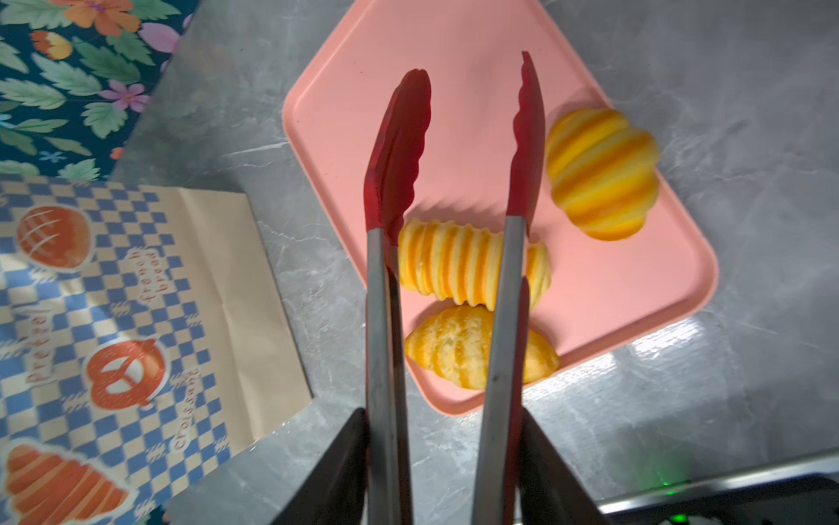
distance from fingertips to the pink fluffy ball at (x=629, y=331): Not found.
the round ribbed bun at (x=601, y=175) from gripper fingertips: 17 cm.
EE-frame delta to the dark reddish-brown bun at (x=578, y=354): Not in this picture.
